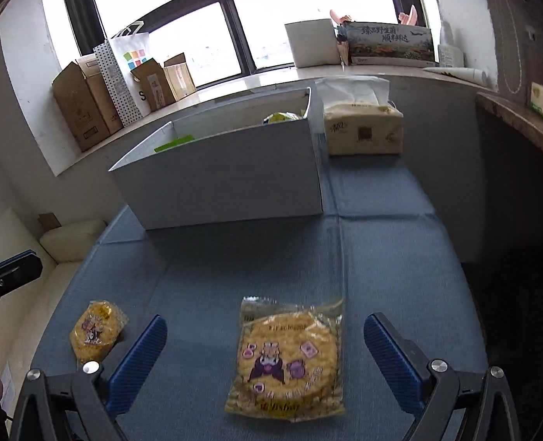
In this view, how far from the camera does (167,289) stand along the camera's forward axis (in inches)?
9.80

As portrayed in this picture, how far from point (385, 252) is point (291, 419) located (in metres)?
0.176

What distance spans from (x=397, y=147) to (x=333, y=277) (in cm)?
27.9

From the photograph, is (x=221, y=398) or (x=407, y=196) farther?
(x=407, y=196)

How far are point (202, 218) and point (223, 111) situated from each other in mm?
224

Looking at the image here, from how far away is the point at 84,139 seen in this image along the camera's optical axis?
0.757m

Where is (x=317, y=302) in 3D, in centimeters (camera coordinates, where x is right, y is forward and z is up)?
(4.1, 19.9, -7.1)

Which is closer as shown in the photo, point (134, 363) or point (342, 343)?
point (134, 363)

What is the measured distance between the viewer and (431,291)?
17.5 cm

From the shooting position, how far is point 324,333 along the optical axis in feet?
0.514

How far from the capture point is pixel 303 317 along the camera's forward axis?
6.76 inches

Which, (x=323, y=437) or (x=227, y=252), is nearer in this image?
(x=323, y=437)

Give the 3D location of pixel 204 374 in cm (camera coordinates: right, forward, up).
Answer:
(-5.6, 16.4, -12.8)

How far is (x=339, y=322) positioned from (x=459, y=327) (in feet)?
0.365

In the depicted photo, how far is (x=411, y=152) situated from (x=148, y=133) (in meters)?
0.656

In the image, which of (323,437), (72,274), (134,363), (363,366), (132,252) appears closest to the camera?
(134,363)

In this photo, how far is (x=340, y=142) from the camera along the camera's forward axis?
0.378m

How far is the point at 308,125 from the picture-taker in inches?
8.61

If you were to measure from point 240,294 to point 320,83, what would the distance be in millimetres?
371

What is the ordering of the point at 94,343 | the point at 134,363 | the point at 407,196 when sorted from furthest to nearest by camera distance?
the point at 407,196, the point at 94,343, the point at 134,363

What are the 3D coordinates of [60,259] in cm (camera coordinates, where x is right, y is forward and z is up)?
(-113.3, 89.8, -17.0)

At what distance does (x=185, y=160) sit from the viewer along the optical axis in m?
0.264

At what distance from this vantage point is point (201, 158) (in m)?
0.259
